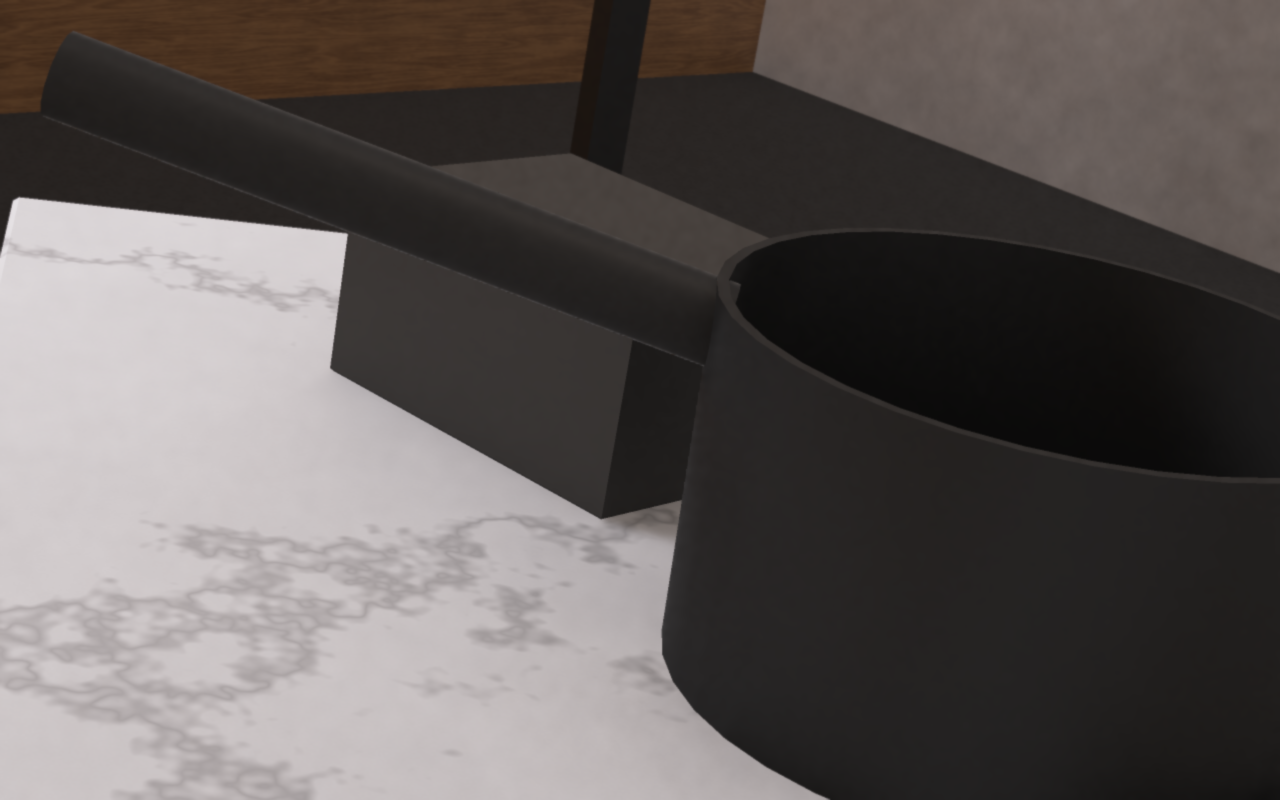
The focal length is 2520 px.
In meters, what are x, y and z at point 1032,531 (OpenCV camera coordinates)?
(0.083, 0.028, 0.535)

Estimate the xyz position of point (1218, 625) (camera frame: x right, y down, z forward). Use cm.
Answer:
(12.6, 4.9, 54.8)

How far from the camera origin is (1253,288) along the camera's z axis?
3519 millimetres

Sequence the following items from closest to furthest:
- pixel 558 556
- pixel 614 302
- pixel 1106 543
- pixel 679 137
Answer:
pixel 1106 543 → pixel 614 302 → pixel 558 556 → pixel 679 137

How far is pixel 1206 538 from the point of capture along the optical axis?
0.537 m

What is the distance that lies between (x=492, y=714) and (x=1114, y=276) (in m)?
0.218

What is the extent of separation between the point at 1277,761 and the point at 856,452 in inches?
5.01

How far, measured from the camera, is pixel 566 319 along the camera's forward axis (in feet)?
2.299

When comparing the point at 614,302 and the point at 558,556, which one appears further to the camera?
the point at 558,556

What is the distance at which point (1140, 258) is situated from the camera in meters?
3.569

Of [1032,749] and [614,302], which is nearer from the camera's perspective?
[1032,749]

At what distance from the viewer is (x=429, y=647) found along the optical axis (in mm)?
611

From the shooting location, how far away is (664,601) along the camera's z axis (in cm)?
65.9

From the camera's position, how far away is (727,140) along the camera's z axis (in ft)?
12.516

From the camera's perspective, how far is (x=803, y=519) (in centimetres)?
56.2

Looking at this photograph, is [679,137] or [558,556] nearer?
[558,556]

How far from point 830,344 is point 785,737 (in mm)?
139

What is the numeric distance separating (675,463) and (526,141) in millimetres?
2925

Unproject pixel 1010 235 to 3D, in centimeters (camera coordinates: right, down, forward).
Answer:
(52.5, -23.3, 356.9)

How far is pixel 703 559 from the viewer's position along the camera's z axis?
0.598 meters

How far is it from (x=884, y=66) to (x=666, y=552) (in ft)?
11.403

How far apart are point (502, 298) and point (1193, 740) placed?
250 mm

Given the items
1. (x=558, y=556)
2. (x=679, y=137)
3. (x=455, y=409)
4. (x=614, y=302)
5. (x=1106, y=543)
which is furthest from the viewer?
(x=679, y=137)
